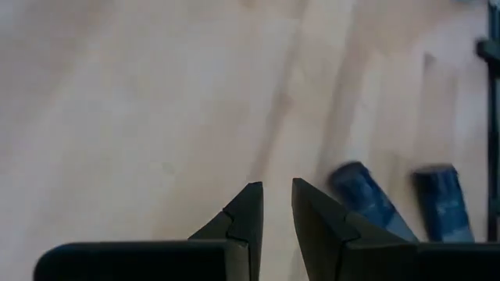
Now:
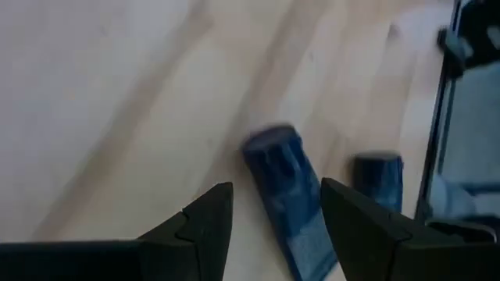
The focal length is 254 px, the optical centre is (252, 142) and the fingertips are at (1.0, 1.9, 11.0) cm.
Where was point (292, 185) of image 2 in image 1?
[368, 204]
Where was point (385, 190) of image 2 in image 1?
[446, 196]
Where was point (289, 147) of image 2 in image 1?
[361, 176]
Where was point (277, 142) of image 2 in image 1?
[350, 174]
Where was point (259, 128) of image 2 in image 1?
[336, 167]
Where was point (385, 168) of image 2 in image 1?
[440, 177]
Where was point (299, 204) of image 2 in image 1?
[377, 215]
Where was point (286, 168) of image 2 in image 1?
[361, 193]
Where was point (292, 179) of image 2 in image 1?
[367, 200]
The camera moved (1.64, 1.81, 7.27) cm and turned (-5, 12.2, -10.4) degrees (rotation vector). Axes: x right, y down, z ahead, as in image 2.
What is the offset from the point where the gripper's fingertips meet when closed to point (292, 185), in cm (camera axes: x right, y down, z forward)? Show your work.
Match in image 1: (368, 204)
Lens distortion: small
With the camera's turn undone = (368, 204) rotated by (5, -12.2, 10.4) degrees = (297, 191)
Disparity in y = 191 - 185 = 6 px, too small to triangulate
Depth ≈ 12.8 cm
Right of the camera = (x - centre x) × depth / focal length = (292 - 252) × 12.8 / 254 = 2.0 cm
Down from the camera = (y - centre y) × depth / focal length = (185 - 142) × 12.8 / 254 = 2.2 cm
From the fingertips = (right, down, depth) - fingertips = (2.0, 2.2, 12.8) - (1.0, 1.9, 11.0) = (1.0, 0.3, 1.8) cm
Would the fingertips close on that exact spot? no
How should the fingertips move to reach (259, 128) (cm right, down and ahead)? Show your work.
Match in image 1: (336, 167)
Lens distortion: small
With the camera's turn undone = (336, 167) rotated by (5, -12.2, 10.4) degrees = (275, 153)
Disparity in y = 153 - 128 = 25 px
Pixels from centre = 153 - 142 = 11 px
Depth = (focal length × move down - pixels from centre × move ahead) / disparity = (254 × 1.81 - 11 × 7.27) / 25 = (459.74 - 79.97) / 25 = 379.77 / 25 = 15.2 cm
Right of the camera = (x - centre x) × depth / focal length = (259 - 252) × 15.2 / 254 = 0.4 cm
Down from the camera = (y - centre y) × depth / focal length = (128 - 142) × 15.2 / 254 = -0.8 cm
From the fingertips = (right, down, depth) - fingertips = (0.4, -0.8, 15.2) - (1.0, 1.9, 11.0) = (-0.6, -2.7, 4.2) cm
Would the fingertips close on that exact spot? no
